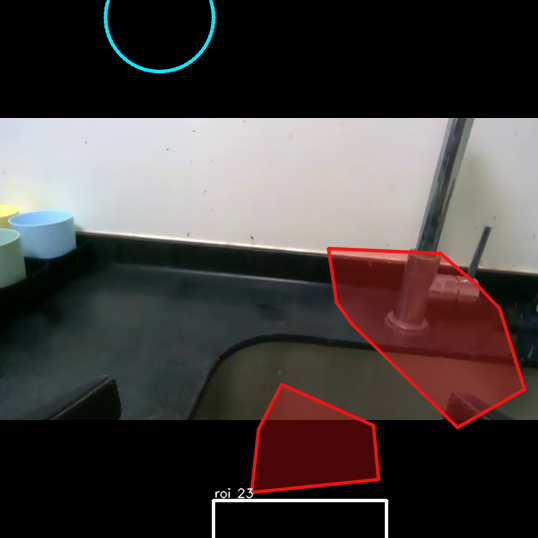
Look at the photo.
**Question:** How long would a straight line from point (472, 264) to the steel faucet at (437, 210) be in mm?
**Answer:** 100 mm

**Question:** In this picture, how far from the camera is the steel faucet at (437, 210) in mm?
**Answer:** 373 mm

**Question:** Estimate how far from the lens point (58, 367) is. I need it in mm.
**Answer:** 343 mm

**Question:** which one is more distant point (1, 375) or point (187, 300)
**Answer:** point (187, 300)

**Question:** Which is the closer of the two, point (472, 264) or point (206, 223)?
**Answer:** point (472, 264)

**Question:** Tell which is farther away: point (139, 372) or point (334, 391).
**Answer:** point (334, 391)

